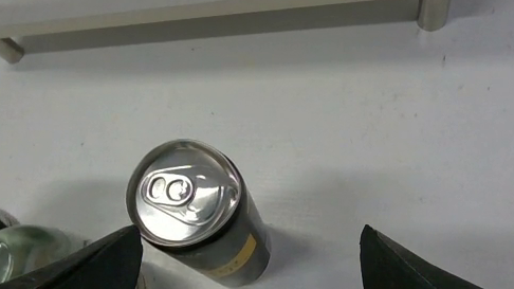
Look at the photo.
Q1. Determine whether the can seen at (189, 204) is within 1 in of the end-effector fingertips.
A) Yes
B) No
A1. B

